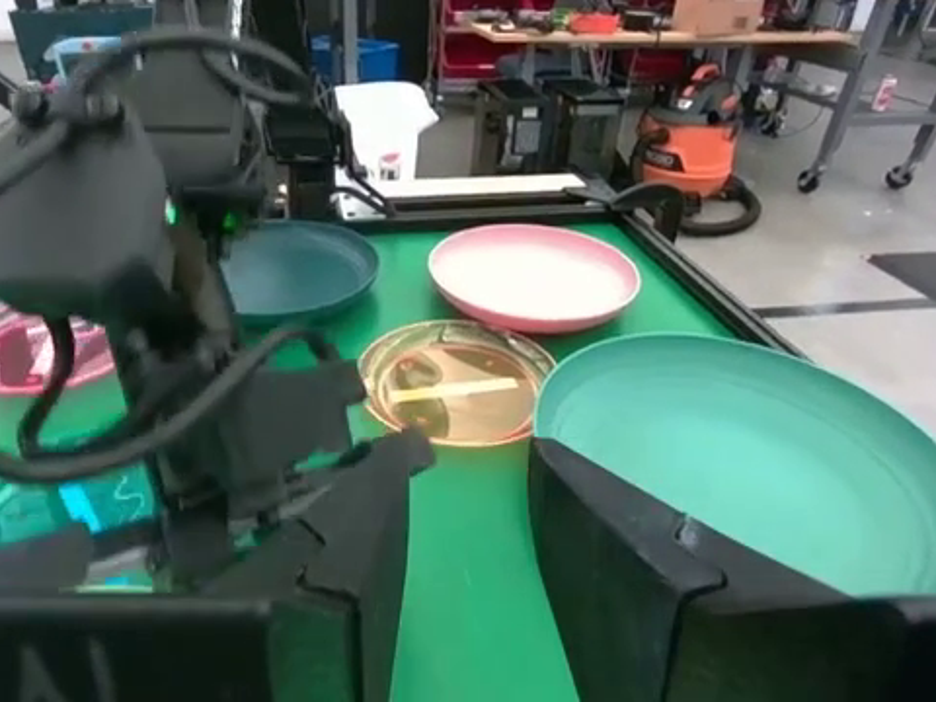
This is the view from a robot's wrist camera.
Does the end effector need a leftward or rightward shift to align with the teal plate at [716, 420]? From what I can see, right.
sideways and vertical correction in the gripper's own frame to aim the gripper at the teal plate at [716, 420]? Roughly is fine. It's 21 cm to the right and 14 cm down in the gripper's frame.
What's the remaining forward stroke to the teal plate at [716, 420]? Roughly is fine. 30 cm along the approach axis.
